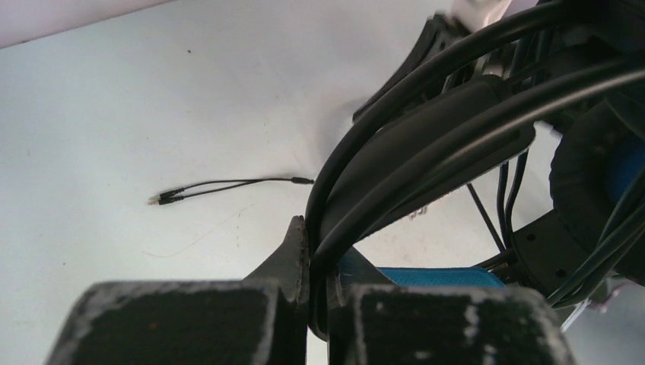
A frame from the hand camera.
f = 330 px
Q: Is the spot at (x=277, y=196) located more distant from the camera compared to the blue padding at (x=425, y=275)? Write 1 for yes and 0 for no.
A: 1
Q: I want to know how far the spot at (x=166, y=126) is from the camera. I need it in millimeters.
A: Approximately 508 millimeters.
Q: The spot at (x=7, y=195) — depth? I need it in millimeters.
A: It's about 430 millimeters away.
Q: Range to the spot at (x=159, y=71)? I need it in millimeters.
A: The camera is 532 millimeters from the spot at (x=159, y=71).
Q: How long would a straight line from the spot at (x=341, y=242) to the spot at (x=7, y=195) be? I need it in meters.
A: Roughly 0.546 meters.
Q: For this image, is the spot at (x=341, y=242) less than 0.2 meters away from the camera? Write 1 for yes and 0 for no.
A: 1
